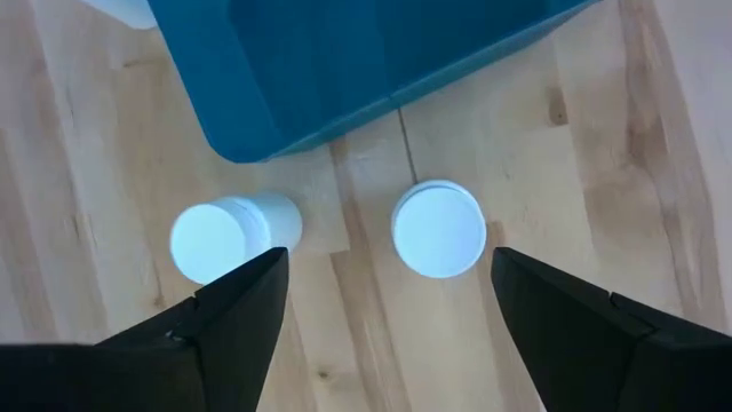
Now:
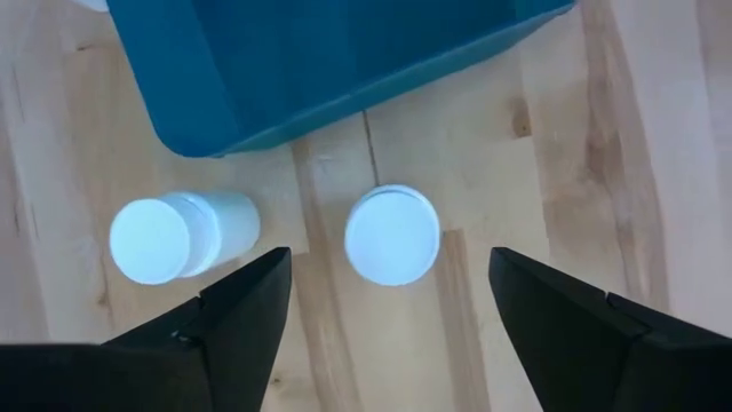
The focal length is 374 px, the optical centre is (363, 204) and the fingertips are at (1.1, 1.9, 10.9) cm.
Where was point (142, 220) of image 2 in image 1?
[200, 225]
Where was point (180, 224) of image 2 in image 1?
[235, 228]
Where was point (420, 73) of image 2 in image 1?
[452, 72]
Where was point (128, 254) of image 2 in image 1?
[189, 258]
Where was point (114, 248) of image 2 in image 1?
[175, 253]
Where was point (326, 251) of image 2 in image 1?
[367, 247]
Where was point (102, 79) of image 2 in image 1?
[148, 93]
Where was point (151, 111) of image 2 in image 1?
[203, 122]
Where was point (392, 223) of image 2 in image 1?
[440, 217]
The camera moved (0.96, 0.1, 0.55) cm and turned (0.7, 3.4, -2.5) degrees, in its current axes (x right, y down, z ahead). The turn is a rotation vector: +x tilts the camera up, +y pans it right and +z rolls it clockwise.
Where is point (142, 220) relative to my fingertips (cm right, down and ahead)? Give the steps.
Match in image 1: (200, 225)
Lens distortion: small
With the camera's turn undone = (200, 225) rotated by (-0.7, -3.4, 2.5) degrees = (172, 222)
Disparity in x = 172 - 142 = 30 px
Pixels from centre = 172 - 363 = -191 px
Depth = (focal length * move right - pixels from centre * move ahead) / disparity = (374 * 0.96 - (-191) * 0.55) / 30 = (359.04 - (-105.05)) / 30 = 464.09 / 30 = 15.5 cm
Right of the camera = (x - centre x) * depth / focal length = (142 - 363) * 15.5 / 374 = -9.2 cm
Down from the camera = (y - centre y) * depth / focal length = (220 - 204) * 15.5 / 374 = 0.7 cm
Offset = (right, down, depth) - fingertips = (-9.2, 0.7, 15.5) - (1.1, 1.9, 10.9) = (-10.3, -1.2, 4.6) cm
Would closing now pinch that exact spot? no
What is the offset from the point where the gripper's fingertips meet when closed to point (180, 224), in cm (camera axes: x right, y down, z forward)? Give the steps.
Match in image 1: (235, 228)
Lens distortion: small
With the camera's turn undone = (235, 228) rotated by (-0.7, -3.4, 2.5) degrees = (208, 227)
Disparity in x = 208 - 180 = 28 px
Pixels from centre = 208 - 363 = -155 px
Depth = (focal length * move right - pixels from centre * move ahead) / disparity = (374 * 0.96 - (-155) * 0.55) / 28 = (359.04 - (-85.25)) / 28 = 444.29 / 28 = 15.9 cm
Right of the camera = (x - centre x) * depth / focal length = (180 - 363) * 15.9 / 374 = -7.8 cm
Down from the camera = (y - centre y) * depth / focal length = (224 - 204) * 15.9 / 374 = 0.9 cm
Offset = (right, down, depth) - fingertips = (-7.8, 0.9, 15.9) - (1.1, 1.9, 10.9) = (-8.9, -1.0, 5.0) cm
Would closing now pinch that exact spot? no
